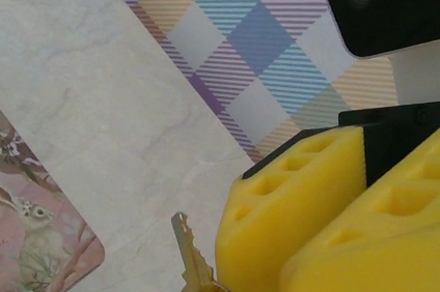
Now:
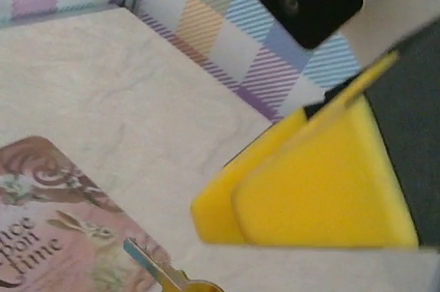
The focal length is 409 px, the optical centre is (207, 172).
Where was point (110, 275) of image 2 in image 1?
[39, 263]
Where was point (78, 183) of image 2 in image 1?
[16, 151]
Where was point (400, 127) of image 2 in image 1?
moved
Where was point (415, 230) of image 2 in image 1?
moved
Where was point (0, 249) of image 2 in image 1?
out of view
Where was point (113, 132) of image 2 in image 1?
[56, 94]
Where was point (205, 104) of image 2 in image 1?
[158, 85]
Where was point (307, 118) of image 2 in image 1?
moved
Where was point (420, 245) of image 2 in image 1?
moved
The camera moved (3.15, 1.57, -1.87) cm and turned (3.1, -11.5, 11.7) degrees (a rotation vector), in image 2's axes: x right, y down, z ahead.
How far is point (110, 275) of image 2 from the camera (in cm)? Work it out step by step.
Same point in image 1: (39, 263)
Lens distortion: small
With the camera's turn undone = (39, 263) rotated by (-3.1, 11.5, -11.7) degrees = (149, 304)
Shift in x = 149 - 110 = 39 px
Pixels from centre = 149 - 207 = -58 px
Depth = (focal length × move right - pixels from centre × move ahead) / shift = (409 × 3.15 - (-58) × (-1.87)) / 39 = (1288.35 - 108.46) / 39 = 1179.89 / 39 = 30.3 cm
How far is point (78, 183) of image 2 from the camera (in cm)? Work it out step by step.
Same point in image 1: (16, 151)
Lens distortion: small
With the camera's turn undone = (16, 151) rotated by (-3.1, 11.5, -11.7) degrees = (110, 202)
Shift in x = 110 - 78 = 32 px
Pixels from centre = 110 - 207 = -97 px
Depth = (focal length × move right - pixels from centre × move ahead) / shift = (409 × 3.15 - (-97) × (-1.87)) / 32 = (1288.35 - 181.39) / 32 = 1106.96 / 32 = 34.6 cm
